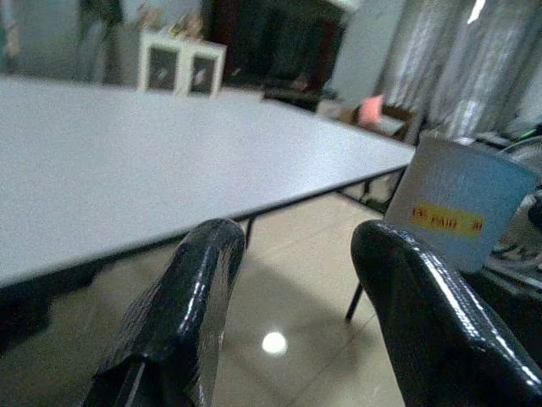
the surface at (x=36, y=342) → the surface at (x=393, y=259) length: 41.4 inches
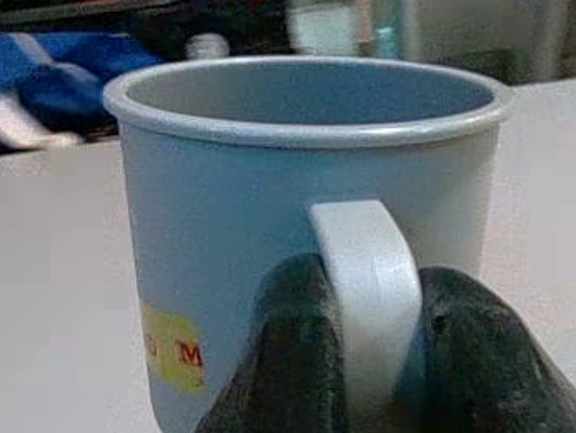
the surface at (x=355, y=75) → the surface at (x=139, y=89) length: 2.3 inches
